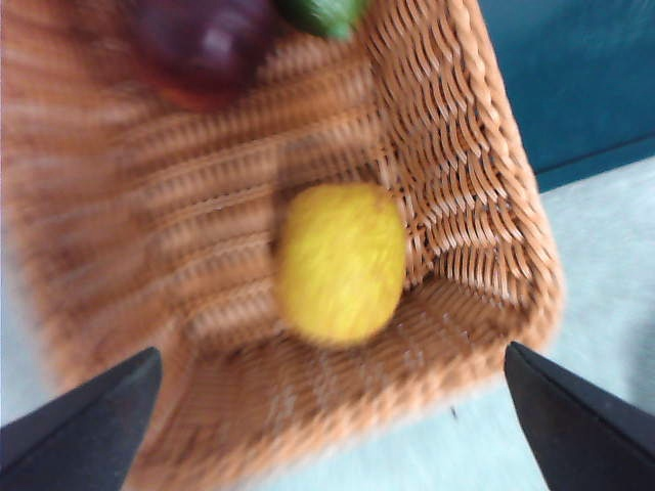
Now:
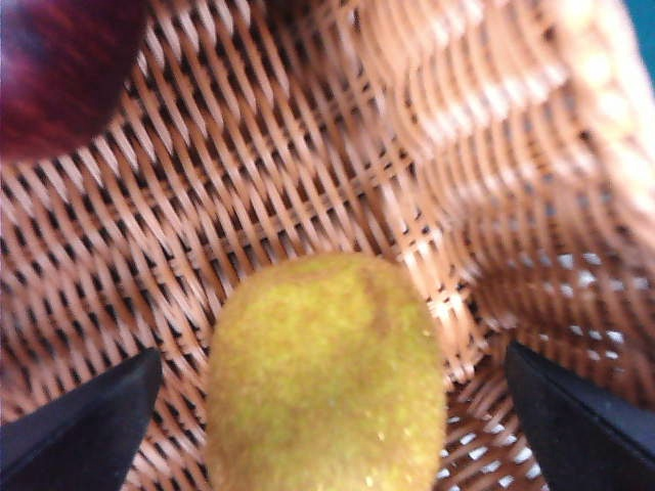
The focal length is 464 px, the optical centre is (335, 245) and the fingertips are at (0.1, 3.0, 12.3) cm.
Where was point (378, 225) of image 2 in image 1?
[374, 182]
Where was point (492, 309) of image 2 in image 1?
[438, 241]
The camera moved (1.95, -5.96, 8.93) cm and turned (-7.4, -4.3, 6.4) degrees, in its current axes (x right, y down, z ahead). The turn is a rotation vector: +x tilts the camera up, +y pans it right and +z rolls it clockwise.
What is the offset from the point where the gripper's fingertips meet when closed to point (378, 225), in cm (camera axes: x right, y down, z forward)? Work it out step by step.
Match in image 1: (374, 182)
Lens distortion: small
Corrected for the turn = (374, 182) rotated by (7.4, 4.3, -6.4) degrees = (400, 113)
Parallax in y = 113 - 225 = -112 px
Pixels from centre = 113 - 245 = -132 px
Depth = (focal length * move down - pixels from centre * move ahead) / parallax = (464 * (-5.96) - (-132) * 8.93) / (-112) = (-2765.44 - (-1178.76)) / (-112) = -1586.68 / (-112) = 14.2 cm
Right of the camera = (x - centre x) * depth / focal length = (378 - 335) * 14.2 / 464 = 1.3 cm
Down from the camera = (y - centre y) * depth / focal length = (225 - 245) * 14.2 / 464 = -0.6 cm
From the fingertips = (right, down, depth) - fingertips = (1.3, -0.6, 14.2) - (0.1, 3.0, 12.3) = (1.2, -3.6, 1.9) cm
Would closing now pinch that exact spot? no
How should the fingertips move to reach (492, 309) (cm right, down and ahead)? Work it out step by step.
Match in image 1: (438, 241)
Lens distortion: small
Corrected for the turn = (438, 241) rotated by (7.4, 4.3, -6.4) degrees = (472, 166)
Parallax in y = 166 - 309 = -143 px
Pixels from centre = 166 - 245 = -79 px
Depth = (focal length * move down - pixels from centre * move ahead) / parallax = (464 * (-5.96) - (-79) * 8.93) / (-143) = (-2765.44 - (-705.47)) / (-143) = -2059.97 / (-143) = 14.4 cm
Right of the camera = (x - centre x) * depth / focal length = (492 - 335) * 14.4 / 464 = 4.9 cm
Down from the camera = (y - centre y) * depth / focal length = (309 - 245) * 14.4 / 464 = 2.0 cm
From the fingertips = (right, down, depth) - fingertips = (4.9, 2.0, 14.4) - (0.1, 3.0, 12.3) = (4.8, -1.0, 2.1) cm
Would closing now pinch that exact spot? no
